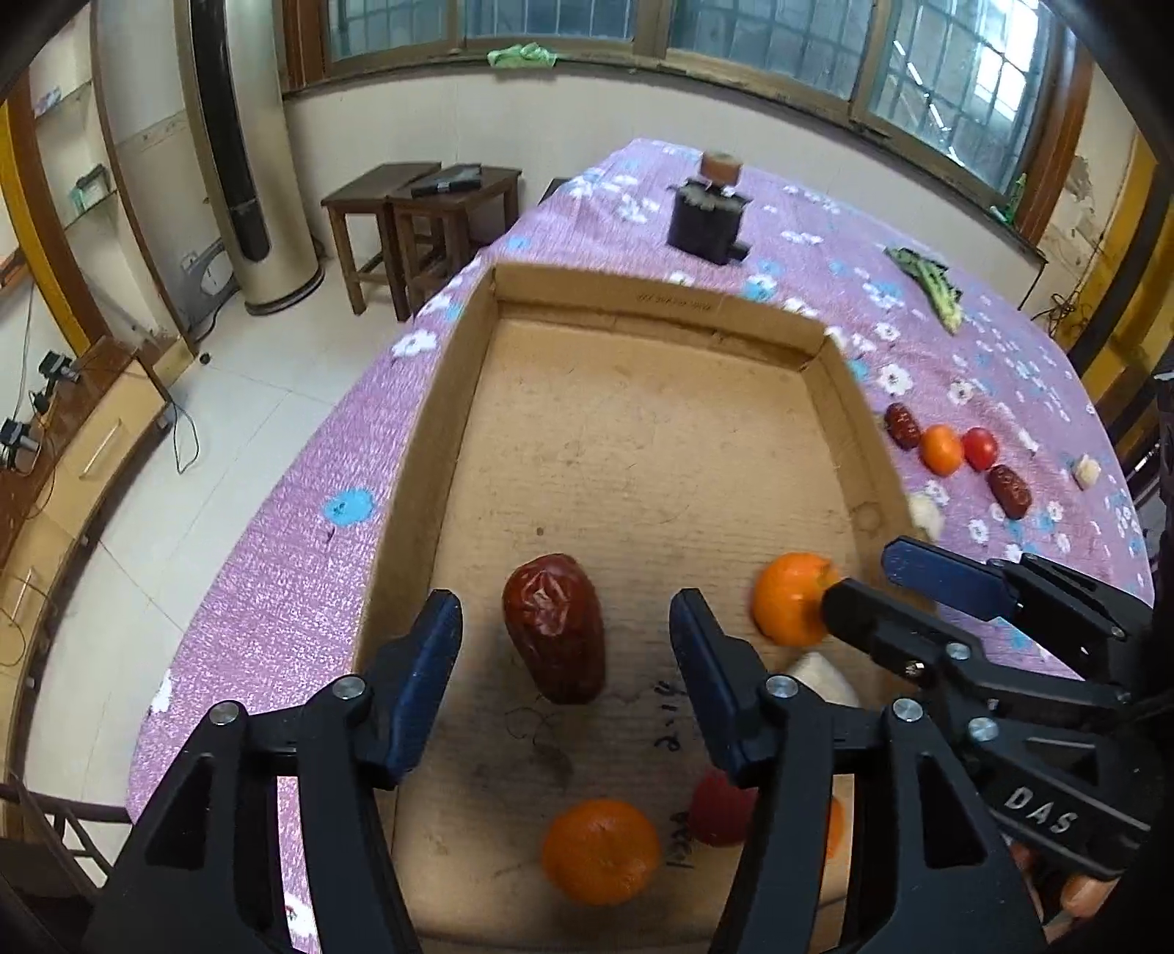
After mirroring the image left-to-right, which would appear higher, the red fruit @ 717,808 or the red date? Answer in JSON. Answer: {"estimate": "the red date"}
Using the usual image convention with the origin at the top-left corner, which has a greater row index: the red date or the red fruit @ 717,808? Answer in JSON. Answer: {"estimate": "the red fruit"}
